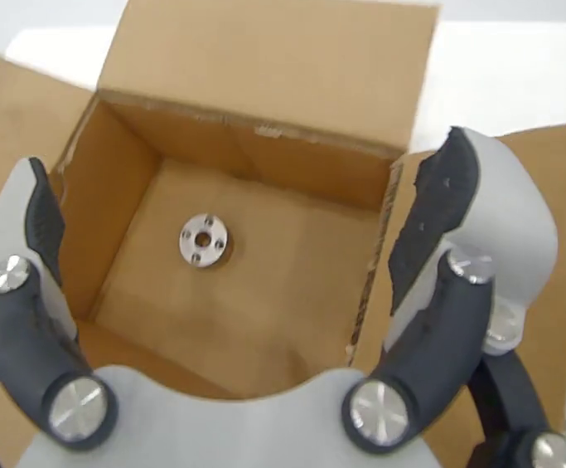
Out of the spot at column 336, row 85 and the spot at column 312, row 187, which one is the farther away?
the spot at column 312, row 187
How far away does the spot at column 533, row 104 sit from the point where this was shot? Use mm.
443 mm
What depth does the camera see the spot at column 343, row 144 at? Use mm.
301 mm
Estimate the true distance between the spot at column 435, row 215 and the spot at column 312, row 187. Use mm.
346 mm
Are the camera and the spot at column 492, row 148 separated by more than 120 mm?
no
